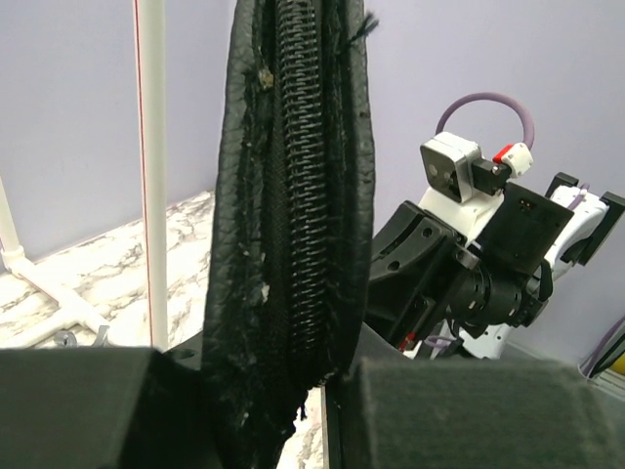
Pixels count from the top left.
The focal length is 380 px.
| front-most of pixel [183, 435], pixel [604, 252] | pixel [183, 435] |
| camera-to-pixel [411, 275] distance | 26.8 centimeters |
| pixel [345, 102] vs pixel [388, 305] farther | pixel [388, 305] |
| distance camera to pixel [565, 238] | 45.7 centimeters |
